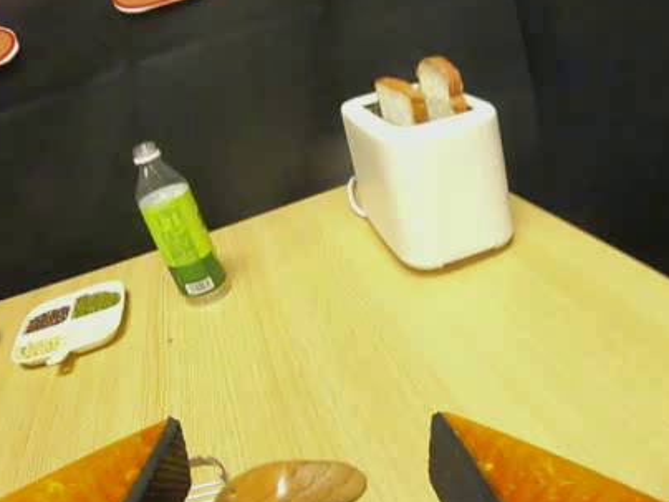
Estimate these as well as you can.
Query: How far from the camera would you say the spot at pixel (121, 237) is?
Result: It's roughly 74.9 centimetres from the lens.
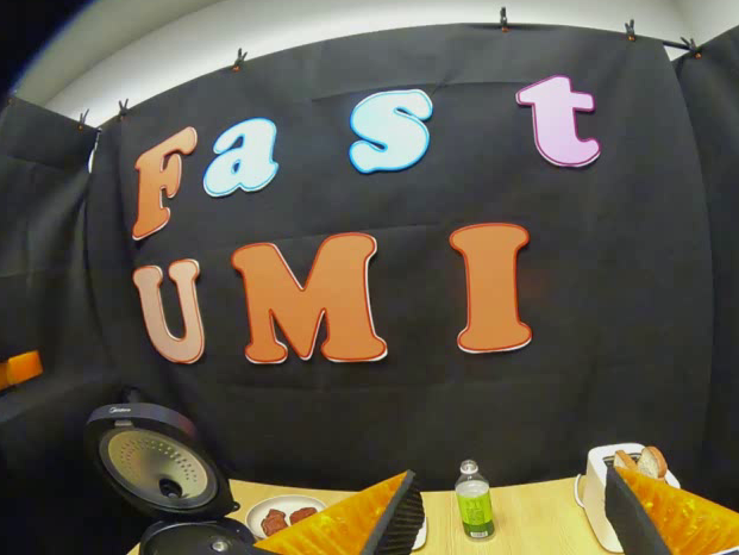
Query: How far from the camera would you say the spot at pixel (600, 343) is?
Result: It's roughly 66.6 centimetres from the lens.
